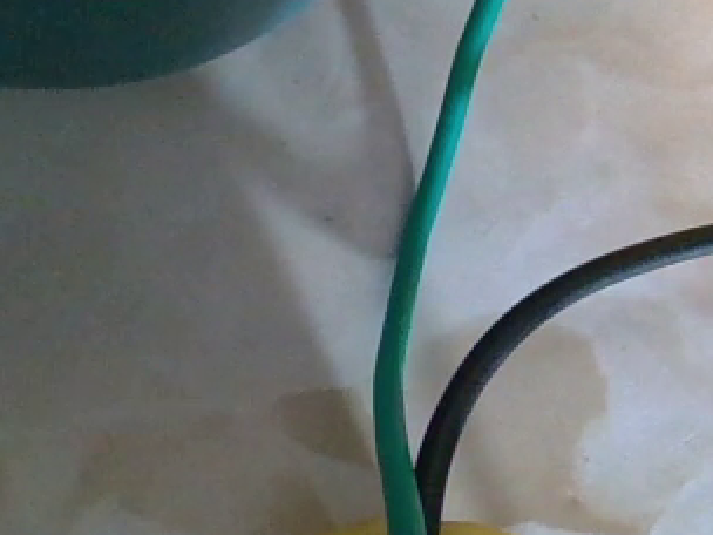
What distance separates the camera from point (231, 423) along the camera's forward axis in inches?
3.77

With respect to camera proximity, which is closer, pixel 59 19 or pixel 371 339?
pixel 59 19

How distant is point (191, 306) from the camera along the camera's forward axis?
97 mm

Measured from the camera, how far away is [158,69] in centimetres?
9.3

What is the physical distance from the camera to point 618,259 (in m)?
0.115

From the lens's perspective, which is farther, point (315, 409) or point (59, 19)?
point (315, 409)

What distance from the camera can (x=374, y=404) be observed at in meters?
0.098

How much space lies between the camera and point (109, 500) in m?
0.091

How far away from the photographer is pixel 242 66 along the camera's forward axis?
104mm

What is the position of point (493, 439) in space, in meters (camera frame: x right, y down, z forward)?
(0.016, 0.019, 0.104)

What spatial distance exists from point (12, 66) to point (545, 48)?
0.066 meters

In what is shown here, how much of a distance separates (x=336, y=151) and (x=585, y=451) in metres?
0.046

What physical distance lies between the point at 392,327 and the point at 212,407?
0.021 m

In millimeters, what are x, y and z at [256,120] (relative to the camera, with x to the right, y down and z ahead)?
(-11, -16, 104)

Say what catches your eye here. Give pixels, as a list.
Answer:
- green cable [409,301]

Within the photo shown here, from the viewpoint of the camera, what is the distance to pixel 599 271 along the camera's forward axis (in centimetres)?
11.3

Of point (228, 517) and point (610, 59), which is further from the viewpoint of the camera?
point (610, 59)
